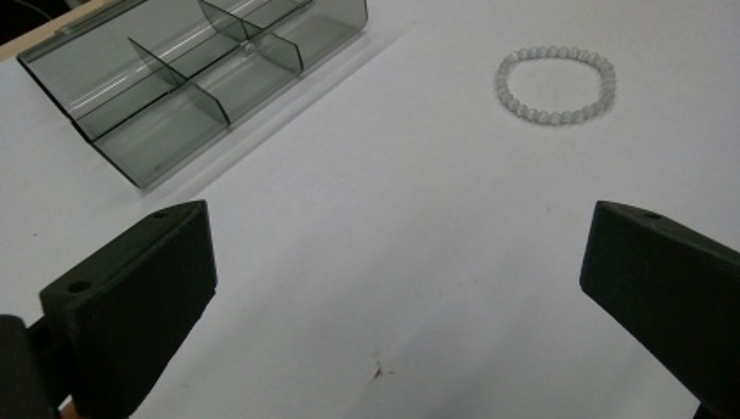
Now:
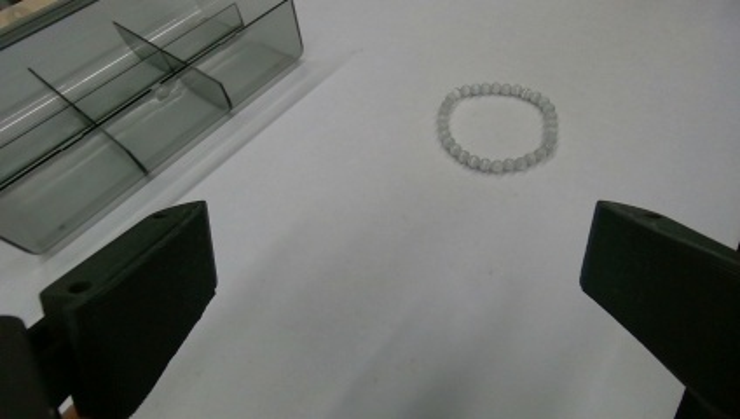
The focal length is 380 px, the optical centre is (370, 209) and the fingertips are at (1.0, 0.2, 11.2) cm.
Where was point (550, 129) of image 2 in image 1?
[608, 85]
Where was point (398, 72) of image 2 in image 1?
[457, 39]
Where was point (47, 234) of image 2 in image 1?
[146, 173]
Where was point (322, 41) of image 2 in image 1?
[383, 14]
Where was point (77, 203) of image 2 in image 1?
[171, 147]
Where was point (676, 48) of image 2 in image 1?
out of view
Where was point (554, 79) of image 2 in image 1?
[612, 42]
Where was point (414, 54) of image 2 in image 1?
[472, 24]
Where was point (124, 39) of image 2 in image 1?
[205, 14]
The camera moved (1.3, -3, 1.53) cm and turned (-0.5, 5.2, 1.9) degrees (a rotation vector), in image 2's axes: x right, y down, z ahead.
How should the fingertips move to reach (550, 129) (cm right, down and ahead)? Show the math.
Same point in image 1: (608, 85)
Lens distortion: small
Without the rotation = (608, 85) rotated by (0.5, -5.2, -1.9) degrees = (559, 81)
Parallax in y = 81 - 129 = -48 px
Pixels from centre = 81 - 209 = -128 px
Depth = (focal length * move down - pixels from centre * move ahead) / parallax = (380 * (-3) - (-128) * 1.53) / (-48) = (-1140 - (-195.84)) / (-48) = -944.16 / (-48) = 19.7 cm
Right of the camera = (x - centre x) * depth / focal length = (550 - 370) * 19.7 / 380 = 9.3 cm
Down from the camera = (y - centre y) * depth / focal length = (129 - 209) * 19.7 / 380 = -4.1 cm
From the fingertips = (right, down, depth) - fingertips = (9.3, -4.1, 19.7) - (1.0, 0.2, 11.2) = (8.3, -4.3, 8.5) cm
Is that point where the fingertips would close? no
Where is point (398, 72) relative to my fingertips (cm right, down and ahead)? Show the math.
Same point in image 1: (457, 39)
Lens distortion: small
Without the rotation = (457, 39) rotated by (0.5, -5.2, -1.9) degrees = (416, 36)
Parallax in y = 36 - 72 = -36 px
Pixels from centre = 36 - 209 = -173 px
Depth = (focal length * move down - pixels from centre * move ahead) / parallax = (380 * (-3) - (-173) * 1.53) / (-36) = (-1140 - (-264.69)) / (-36) = -875.31 / (-36) = 24.3 cm
Right of the camera = (x - centre x) * depth / focal length = (398 - 370) * 24.3 / 380 = 1.8 cm
Down from the camera = (y - centre y) * depth / focal length = (72 - 209) * 24.3 / 380 = -8.8 cm
From the fingertips = (right, down, depth) - fingertips = (1.8, -8.8, 24.3) - (1.0, 0.2, 11.2) = (0.8, -9.0, 13.1) cm
Is that point where the fingertips would close? no
